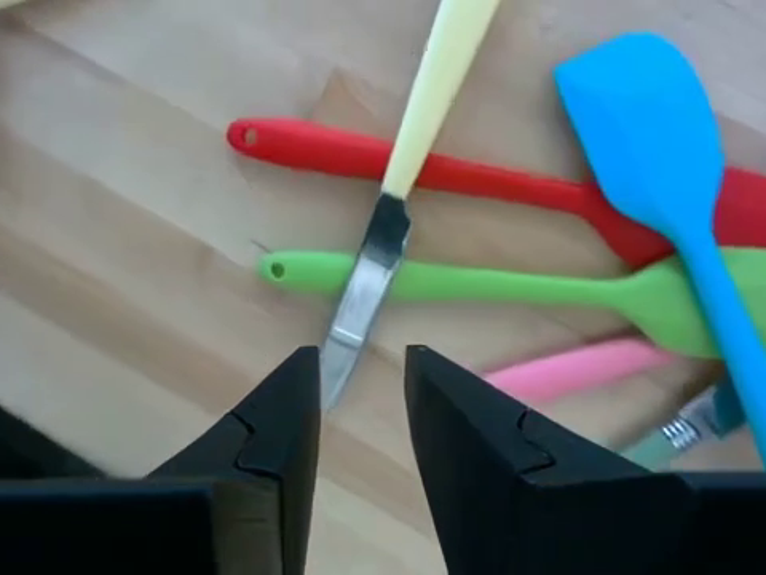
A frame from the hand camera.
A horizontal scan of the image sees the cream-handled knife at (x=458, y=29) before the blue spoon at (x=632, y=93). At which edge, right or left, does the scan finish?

right

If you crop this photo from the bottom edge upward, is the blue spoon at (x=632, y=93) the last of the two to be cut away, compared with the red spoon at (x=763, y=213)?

yes

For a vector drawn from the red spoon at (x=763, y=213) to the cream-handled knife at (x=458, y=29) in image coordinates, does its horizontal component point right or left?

left

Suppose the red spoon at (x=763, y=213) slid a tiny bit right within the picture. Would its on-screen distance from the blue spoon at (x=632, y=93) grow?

yes

